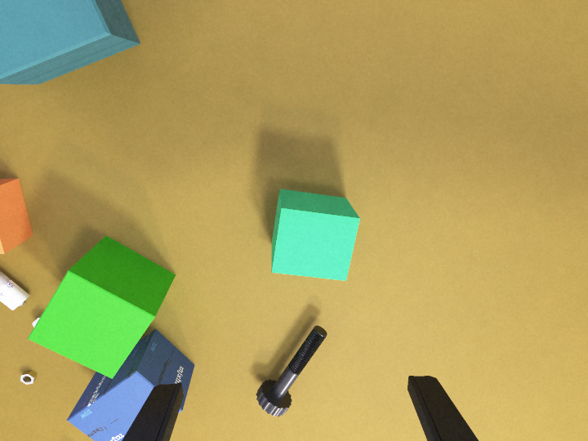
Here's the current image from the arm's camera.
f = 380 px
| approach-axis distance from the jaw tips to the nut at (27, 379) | 15 centimeters |
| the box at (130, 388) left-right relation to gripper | left |
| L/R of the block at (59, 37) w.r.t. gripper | left |
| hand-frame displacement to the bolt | left: 1 centimeter / down: 15 centimeters / forward: 15 centimeters |
